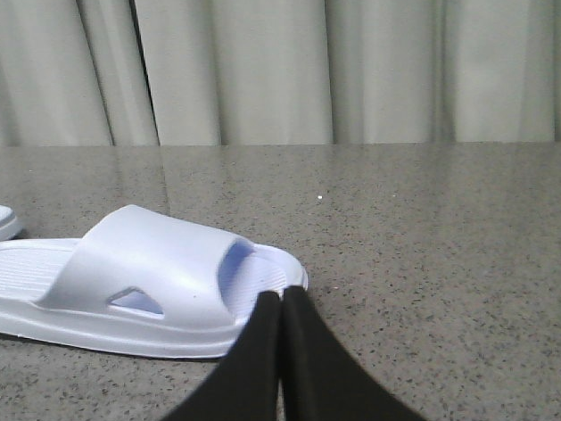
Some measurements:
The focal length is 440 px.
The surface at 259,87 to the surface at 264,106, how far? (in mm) Around 27 millimeters.
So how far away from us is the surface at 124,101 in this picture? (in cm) Around 65.2 centimeters.
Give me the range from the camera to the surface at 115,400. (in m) Around 0.215 meters.
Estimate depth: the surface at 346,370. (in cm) Around 7.6 centimeters.
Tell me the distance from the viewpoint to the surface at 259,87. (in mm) Around 629 millimeters.
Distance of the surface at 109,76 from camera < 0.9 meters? Yep.
